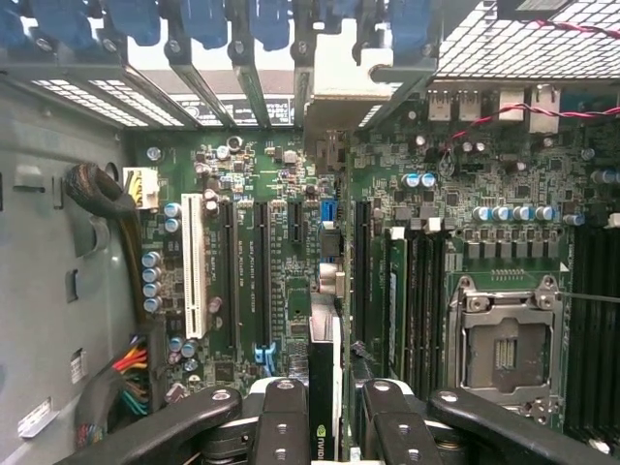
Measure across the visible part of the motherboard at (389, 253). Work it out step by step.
Actual size ≈ 27.4 cm
Edges: (142, 228), (571, 272)
Size in the image = sqrt((571 - 142)^2 + (272 - 228)^2) = 431 px
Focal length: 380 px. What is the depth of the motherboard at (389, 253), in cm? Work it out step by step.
Distance from the camera = focal length * actual size / size in the image = 380 * 27.4 / 431 = 24.2 cm
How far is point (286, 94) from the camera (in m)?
0.163
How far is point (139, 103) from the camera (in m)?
0.167
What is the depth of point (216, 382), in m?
0.243
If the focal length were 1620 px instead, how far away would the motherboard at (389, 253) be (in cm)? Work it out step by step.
Distance from the camera = focal length * actual size / size in the image = 1620 * 27.4 / 431 = 103.0 cm
